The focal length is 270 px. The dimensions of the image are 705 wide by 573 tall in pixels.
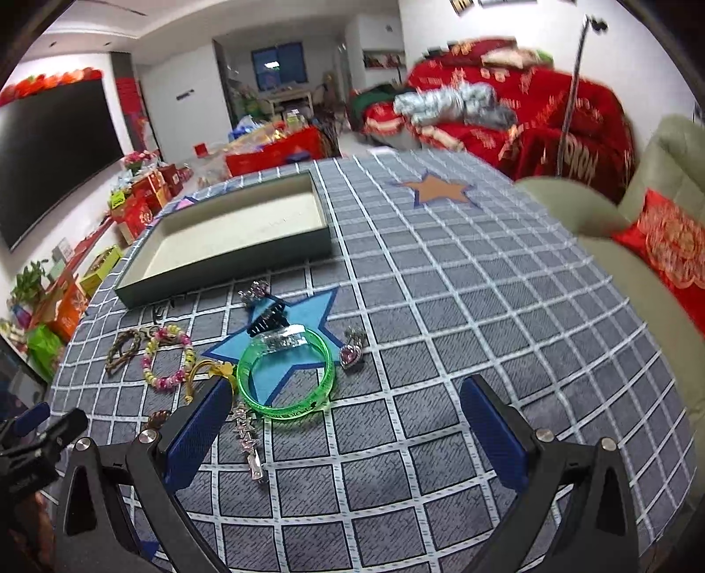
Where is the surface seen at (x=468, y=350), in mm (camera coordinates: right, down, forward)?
(96, 38, 193)

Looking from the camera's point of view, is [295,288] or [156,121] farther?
[156,121]

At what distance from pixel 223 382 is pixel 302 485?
0.095 meters

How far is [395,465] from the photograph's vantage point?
0.142m

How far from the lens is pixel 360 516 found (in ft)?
0.399

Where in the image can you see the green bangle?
(285, 371)

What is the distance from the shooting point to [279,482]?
5.57 inches

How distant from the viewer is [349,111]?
239.7 centimetres

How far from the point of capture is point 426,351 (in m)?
0.199

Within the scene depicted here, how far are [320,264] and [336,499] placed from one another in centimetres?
22.2

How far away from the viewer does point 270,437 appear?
0.163 m

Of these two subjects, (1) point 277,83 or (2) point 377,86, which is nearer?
(2) point 377,86

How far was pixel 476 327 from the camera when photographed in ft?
0.680

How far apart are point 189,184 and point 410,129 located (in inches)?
102.61

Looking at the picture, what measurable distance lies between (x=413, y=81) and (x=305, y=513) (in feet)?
10.915

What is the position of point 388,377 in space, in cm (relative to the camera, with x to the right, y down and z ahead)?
(3.1, 5.5, 18.8)

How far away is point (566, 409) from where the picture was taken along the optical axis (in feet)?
0.459

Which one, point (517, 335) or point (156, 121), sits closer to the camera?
point (517, 335)
